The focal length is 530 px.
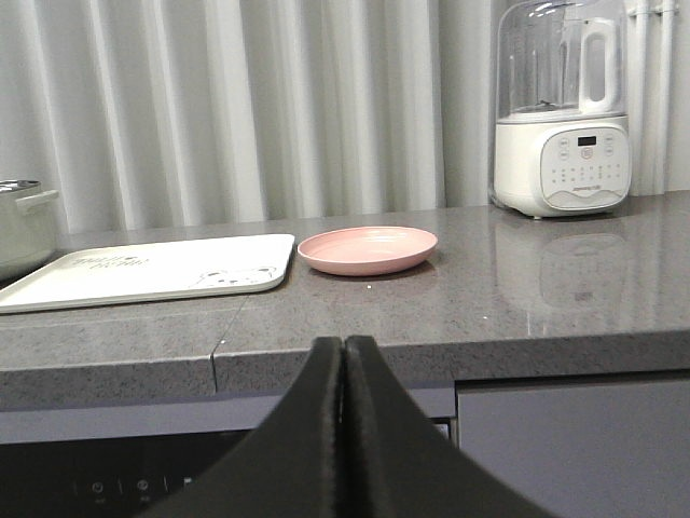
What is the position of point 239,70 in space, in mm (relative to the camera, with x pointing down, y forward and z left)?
(-339, 1058, 209)

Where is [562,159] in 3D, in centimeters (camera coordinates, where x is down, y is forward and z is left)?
(-13.4, 86.5, -34.7)

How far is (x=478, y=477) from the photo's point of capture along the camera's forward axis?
0.068 m

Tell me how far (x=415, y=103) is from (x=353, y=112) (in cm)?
12.7

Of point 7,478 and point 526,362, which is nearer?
point 526,362

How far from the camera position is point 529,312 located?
543 mm

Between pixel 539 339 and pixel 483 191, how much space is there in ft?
2.234

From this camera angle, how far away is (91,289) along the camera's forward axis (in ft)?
2.342

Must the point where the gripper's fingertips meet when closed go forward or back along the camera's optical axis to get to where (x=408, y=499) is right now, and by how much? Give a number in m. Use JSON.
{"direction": "back", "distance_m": 0.059}

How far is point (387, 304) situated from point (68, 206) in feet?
2.772

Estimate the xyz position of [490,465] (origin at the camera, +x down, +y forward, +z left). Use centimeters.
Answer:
(22.0, 53.2, -14.2)

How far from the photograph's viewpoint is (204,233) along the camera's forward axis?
3.420 feet

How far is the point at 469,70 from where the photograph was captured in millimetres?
1084

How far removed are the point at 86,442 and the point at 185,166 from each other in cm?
67.5

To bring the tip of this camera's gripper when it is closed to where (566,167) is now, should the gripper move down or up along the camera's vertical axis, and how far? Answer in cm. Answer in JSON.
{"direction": "up", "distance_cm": 15.1}

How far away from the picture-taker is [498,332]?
501mm

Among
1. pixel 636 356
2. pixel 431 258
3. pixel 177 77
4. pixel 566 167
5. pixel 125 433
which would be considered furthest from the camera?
pixel 177 77

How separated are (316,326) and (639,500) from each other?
364 mm

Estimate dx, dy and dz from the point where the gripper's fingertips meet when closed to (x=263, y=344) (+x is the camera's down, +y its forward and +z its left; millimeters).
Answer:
(68, 394, 79)

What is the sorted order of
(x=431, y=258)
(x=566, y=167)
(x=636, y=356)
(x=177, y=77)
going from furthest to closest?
1. (x=177, y=77)
2. (x=566, y=167)
3. (x=431, y=258)
4. (x=636, y=356)

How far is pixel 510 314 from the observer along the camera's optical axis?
0.541 metres

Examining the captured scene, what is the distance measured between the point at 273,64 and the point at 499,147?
0.474m

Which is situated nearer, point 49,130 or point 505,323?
point 505,323

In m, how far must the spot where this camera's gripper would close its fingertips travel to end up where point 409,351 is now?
0.385

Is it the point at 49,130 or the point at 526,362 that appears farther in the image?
the point at 49,130

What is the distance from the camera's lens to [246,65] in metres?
1.053

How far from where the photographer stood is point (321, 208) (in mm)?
1124
